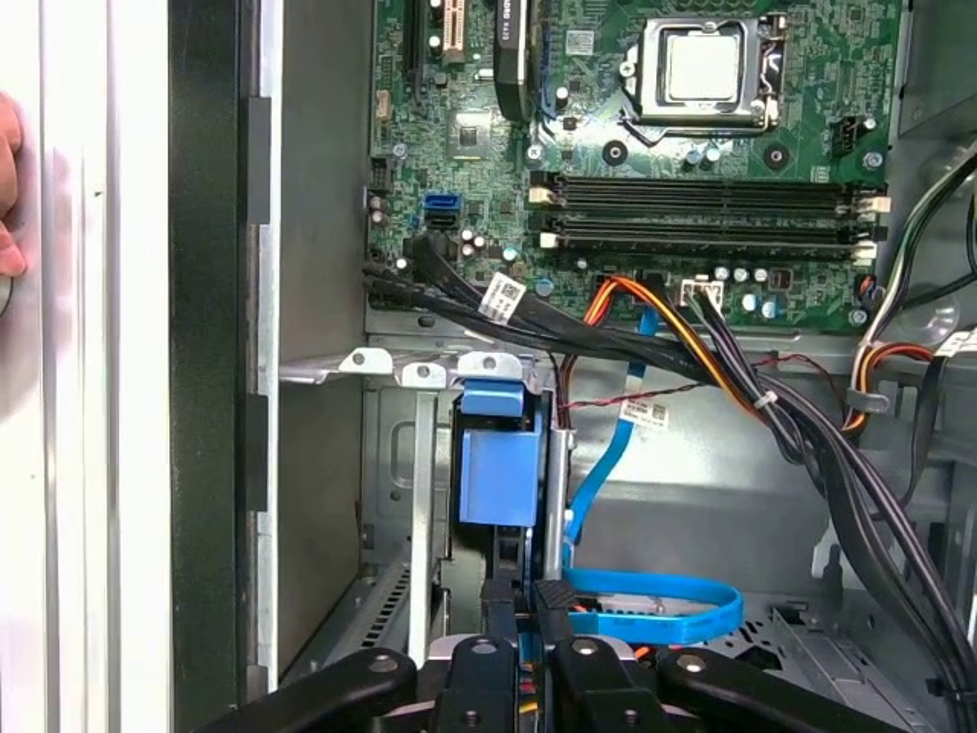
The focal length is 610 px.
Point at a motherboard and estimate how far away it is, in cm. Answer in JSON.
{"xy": [683, 145], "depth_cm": 29.0}
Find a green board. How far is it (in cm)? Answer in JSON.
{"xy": [843, 41], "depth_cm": 28.0}
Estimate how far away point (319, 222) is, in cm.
24.6
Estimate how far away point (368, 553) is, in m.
0.33
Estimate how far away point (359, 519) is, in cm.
32.6
